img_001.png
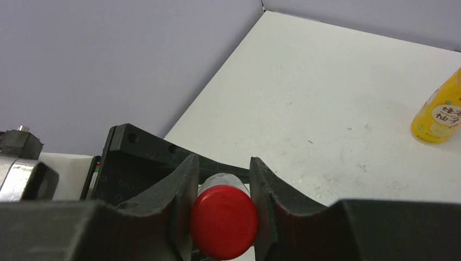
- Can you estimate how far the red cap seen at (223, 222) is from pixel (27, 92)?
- 21.6 inches.
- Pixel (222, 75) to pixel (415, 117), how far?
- 20.8 inches.
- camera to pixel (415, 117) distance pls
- 18.8 inches.
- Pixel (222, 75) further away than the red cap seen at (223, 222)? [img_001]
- Yes.
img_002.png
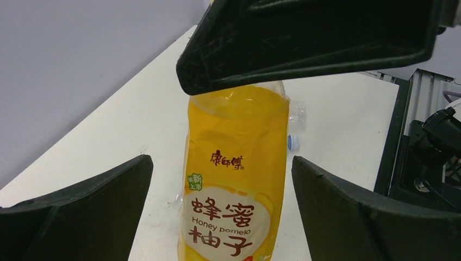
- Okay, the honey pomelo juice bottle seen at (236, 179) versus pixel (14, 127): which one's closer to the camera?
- The honey pomelo juice bottle seen at (236, 179).
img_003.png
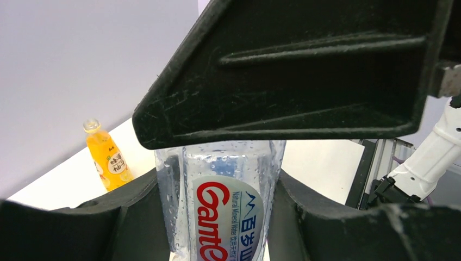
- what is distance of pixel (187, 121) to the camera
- 2.8 inches.
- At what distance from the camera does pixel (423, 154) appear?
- 15.7 inches.
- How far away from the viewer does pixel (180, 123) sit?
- 2.8 inches.
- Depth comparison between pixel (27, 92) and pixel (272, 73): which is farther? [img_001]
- Pixel (272, 73).
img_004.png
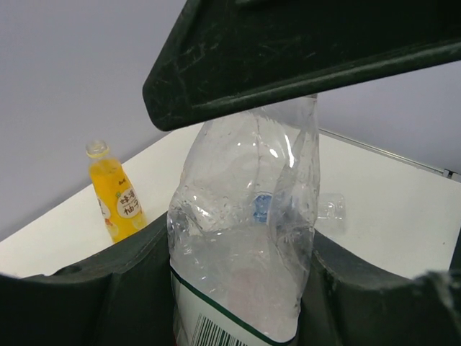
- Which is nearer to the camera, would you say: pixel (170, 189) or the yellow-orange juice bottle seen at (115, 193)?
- The yellow-orange juice bottle seen at (115, 193).
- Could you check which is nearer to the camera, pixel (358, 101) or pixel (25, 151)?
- Pixel (25, 151).
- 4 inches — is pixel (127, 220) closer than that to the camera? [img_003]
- Yes.
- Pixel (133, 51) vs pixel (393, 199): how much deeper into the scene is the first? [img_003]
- 10.3 inches.
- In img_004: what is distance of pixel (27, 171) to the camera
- 24.1 inches.
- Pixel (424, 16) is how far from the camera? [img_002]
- 2.5 inches.
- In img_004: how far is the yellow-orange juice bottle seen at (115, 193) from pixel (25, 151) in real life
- 9.6 inches.
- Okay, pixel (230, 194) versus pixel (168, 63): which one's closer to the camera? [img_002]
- Pixel (230, 194).
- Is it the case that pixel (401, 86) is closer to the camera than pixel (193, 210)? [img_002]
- No.
